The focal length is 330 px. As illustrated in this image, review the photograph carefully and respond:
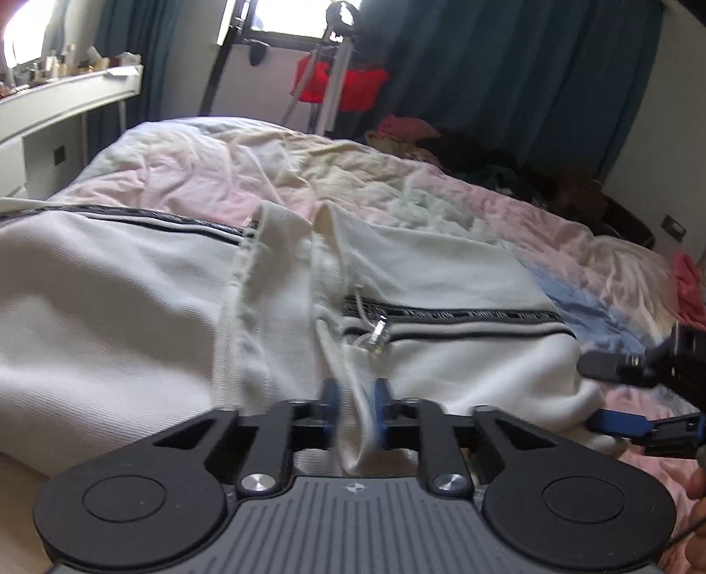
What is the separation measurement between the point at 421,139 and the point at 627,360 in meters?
1.417

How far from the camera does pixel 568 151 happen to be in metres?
1.495

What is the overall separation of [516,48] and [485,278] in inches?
66.73

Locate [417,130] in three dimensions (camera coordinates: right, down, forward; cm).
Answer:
(27.4, -79.4, 131.8)

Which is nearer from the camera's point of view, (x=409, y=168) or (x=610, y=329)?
(x=610, y=329)

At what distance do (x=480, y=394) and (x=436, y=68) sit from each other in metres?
1.660

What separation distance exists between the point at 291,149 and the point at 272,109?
1205mm

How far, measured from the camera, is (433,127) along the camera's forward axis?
1400 millimetres

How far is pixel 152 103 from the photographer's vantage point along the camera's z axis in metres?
1.227

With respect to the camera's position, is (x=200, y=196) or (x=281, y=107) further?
(x=281, y=107)

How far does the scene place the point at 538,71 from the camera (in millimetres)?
1207

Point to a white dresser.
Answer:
(53, 115)

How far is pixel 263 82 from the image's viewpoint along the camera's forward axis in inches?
52.21

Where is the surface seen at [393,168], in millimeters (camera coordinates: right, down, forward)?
(71, -263, 586)

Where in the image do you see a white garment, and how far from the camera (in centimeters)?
[110,300], 15.2 centimeters

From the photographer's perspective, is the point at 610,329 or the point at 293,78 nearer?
the point at 610,329

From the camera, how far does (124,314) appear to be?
15.5 centimetres

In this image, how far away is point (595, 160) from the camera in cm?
150.3

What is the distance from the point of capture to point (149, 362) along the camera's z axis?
0.505 ft
